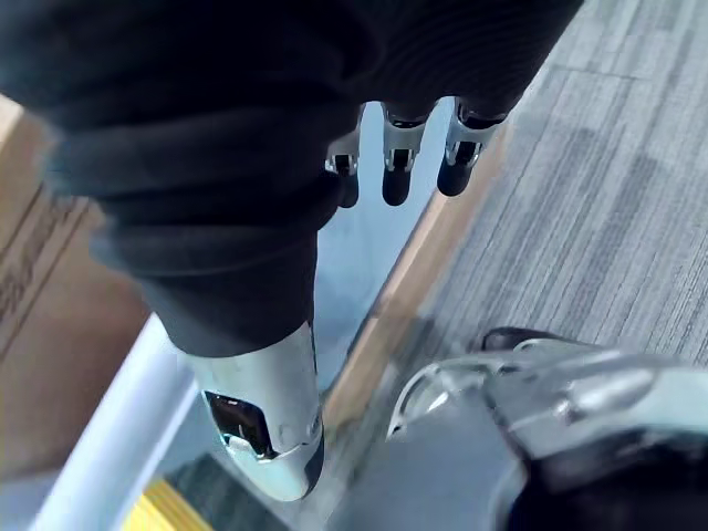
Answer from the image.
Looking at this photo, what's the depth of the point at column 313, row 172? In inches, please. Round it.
About 2 in.

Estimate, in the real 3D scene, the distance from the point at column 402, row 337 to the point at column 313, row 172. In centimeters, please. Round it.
About 56 cm.

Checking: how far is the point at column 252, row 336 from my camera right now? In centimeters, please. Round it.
About 7 cm.

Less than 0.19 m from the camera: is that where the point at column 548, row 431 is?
Yes.

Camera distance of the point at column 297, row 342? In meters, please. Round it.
About 0.07 m.

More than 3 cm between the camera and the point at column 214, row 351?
Yes.

